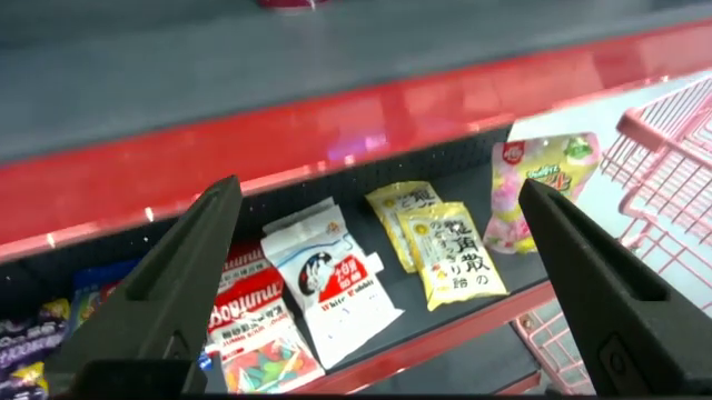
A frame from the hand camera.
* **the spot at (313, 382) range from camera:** 487 mm.
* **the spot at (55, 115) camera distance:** 186 mm.
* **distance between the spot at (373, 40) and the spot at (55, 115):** 185 mm.
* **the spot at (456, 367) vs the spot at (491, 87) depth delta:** 660 mm.
